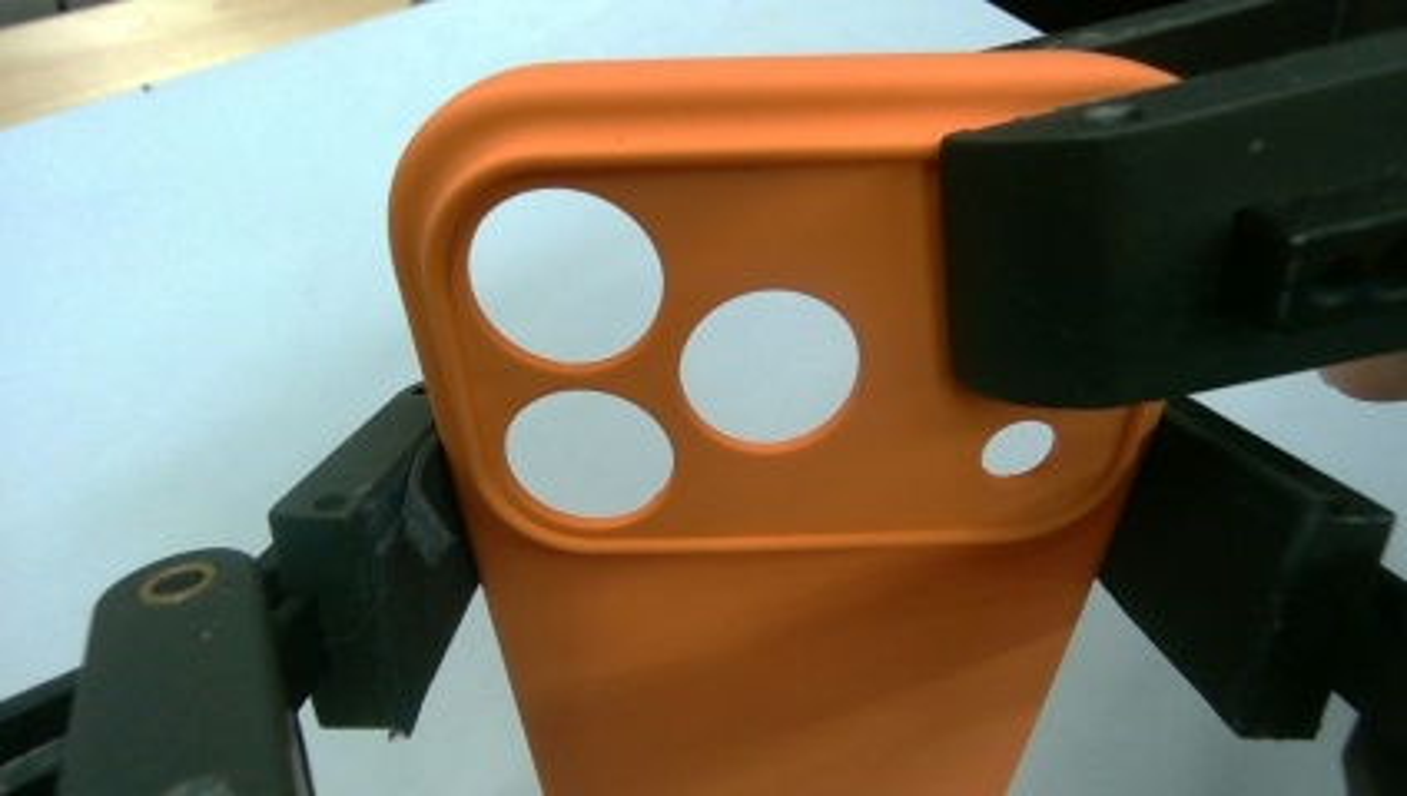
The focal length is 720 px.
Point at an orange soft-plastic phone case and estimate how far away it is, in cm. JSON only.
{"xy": [788, 635], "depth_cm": 8.4}
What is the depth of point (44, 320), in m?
0.218
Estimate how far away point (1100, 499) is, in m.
0.074
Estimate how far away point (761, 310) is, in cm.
26.4
